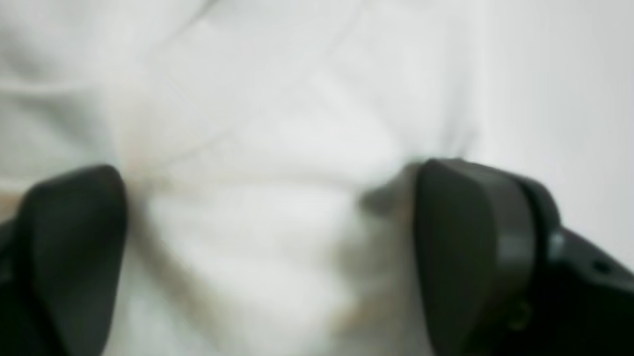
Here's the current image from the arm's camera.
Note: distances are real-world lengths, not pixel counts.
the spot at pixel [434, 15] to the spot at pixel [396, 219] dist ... 47 mm
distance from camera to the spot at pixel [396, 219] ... 105 mm
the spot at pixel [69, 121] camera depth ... 107 mm
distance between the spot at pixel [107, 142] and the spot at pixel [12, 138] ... 24 mm
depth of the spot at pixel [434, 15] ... 114 mm
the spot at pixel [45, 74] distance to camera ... 108 mm
